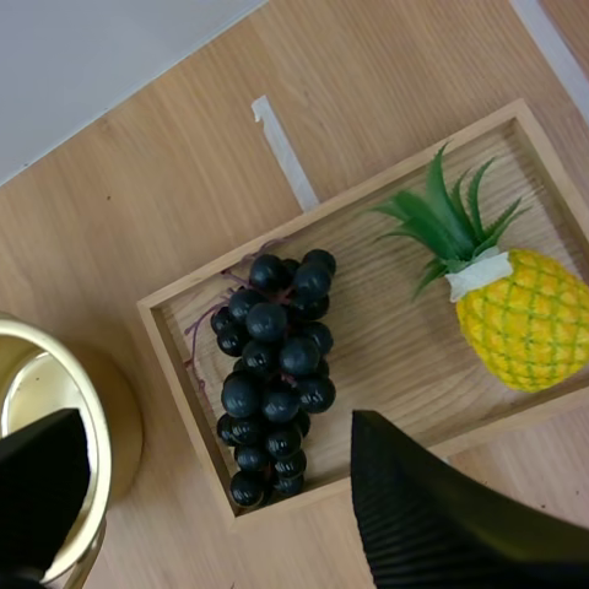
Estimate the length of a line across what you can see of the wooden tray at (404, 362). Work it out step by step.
Real size ≈ 15.8 cm
Edge pixels: (325, 203), (456, 450)
Apparent size = √((456 - 325)² + (450 - 203)²) = 280 px
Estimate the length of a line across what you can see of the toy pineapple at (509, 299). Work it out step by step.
Real size ≈ 10.6 cm
Edge pixels: (427, 193), (569, 375)
Apparent size = √((569 - 427)² + (375 - 193)²) = 231 px
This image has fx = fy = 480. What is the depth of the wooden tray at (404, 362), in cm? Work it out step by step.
Depth = focal length × real size / apparent size = 480 × 15.8 / 280 = 27.1 cm
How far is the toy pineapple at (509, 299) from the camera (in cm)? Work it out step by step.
Depth = focal length × real size / apparent size = 480 × 10.6 / 231 = 22.0 cm
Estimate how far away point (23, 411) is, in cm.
37.1
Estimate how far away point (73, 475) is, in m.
0.108
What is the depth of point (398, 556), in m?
0.082
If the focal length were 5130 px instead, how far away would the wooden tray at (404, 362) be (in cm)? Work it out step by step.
Depth = focal length × real size / apparent size = 5130 × 15.8 / 280 = 289.5 cm
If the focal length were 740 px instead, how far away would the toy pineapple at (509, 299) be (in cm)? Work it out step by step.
Depth = focal length × real size / apparent size = 740 × 10.6 / 231 = 34.0 cm
